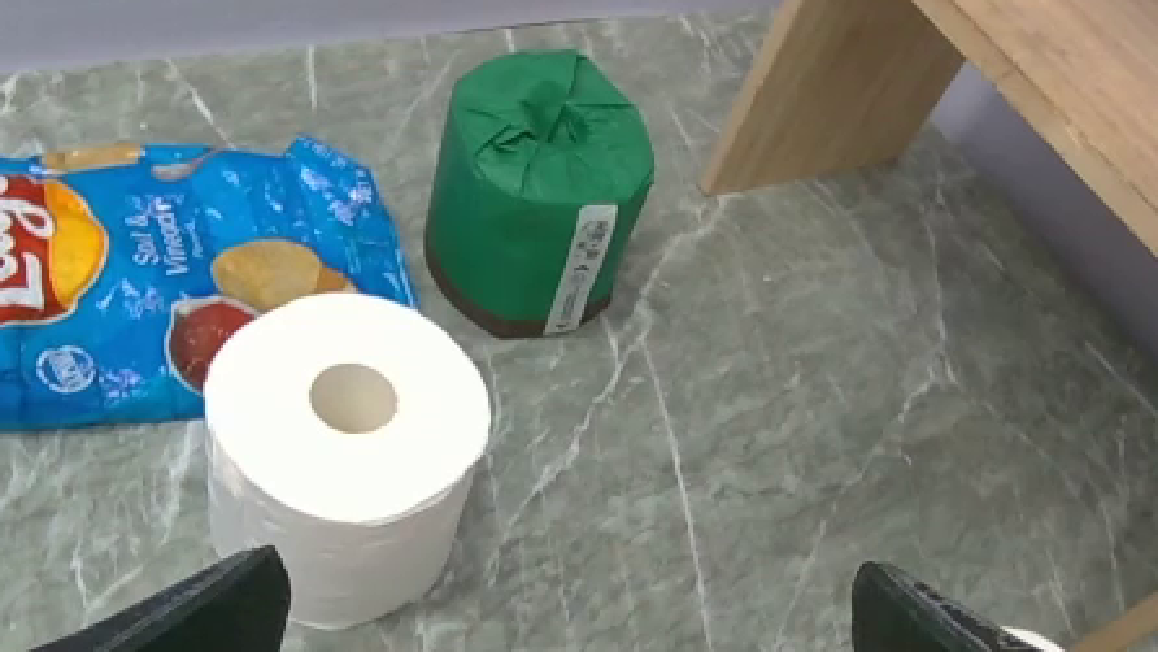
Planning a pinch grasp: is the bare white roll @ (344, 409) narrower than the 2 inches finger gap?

no

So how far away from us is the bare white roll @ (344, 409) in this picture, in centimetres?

The depth is 42.2 centimetres.

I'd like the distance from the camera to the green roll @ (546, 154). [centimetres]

Estimated at 50.8 centimetres.

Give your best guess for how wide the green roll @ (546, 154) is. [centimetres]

About 10.6 centimetres.

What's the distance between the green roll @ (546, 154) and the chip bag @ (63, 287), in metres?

0.238 metres or so.

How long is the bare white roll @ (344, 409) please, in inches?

I'd guess 5.7 inches.

